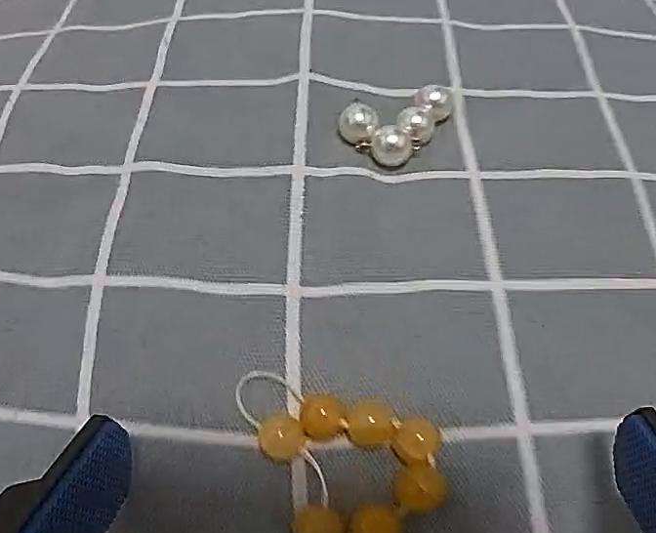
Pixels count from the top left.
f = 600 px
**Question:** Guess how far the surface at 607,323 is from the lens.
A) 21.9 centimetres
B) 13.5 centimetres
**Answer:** B

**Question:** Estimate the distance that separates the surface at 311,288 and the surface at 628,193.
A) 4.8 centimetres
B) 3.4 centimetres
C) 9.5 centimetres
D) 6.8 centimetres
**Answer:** C

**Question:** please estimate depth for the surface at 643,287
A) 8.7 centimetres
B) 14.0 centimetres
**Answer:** B

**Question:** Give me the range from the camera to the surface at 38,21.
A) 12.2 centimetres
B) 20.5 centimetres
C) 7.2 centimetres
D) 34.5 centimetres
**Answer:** B

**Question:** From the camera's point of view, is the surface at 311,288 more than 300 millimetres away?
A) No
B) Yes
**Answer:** A

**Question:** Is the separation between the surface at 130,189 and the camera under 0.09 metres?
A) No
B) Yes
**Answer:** A

